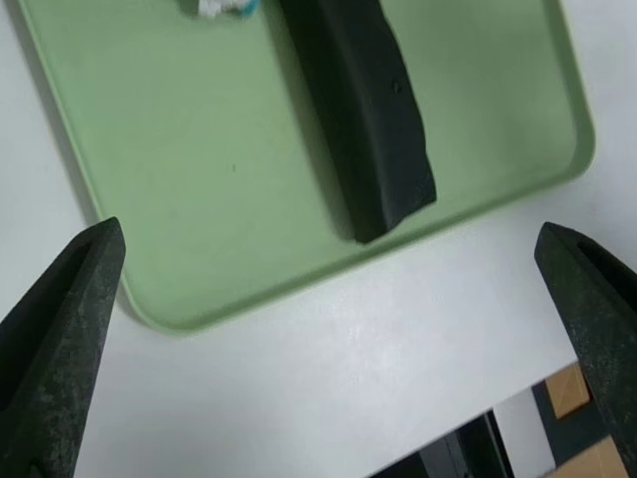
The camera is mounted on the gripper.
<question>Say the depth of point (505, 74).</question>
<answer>approx. 0.437 m</answer>
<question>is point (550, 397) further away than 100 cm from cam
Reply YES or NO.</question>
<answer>NO</answer>
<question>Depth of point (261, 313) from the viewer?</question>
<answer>approx. 0.356 m</answer>
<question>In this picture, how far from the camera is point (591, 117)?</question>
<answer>approx. 0.459 m</answer>
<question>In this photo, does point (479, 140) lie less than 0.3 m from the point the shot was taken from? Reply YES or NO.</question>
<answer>NO</answer>
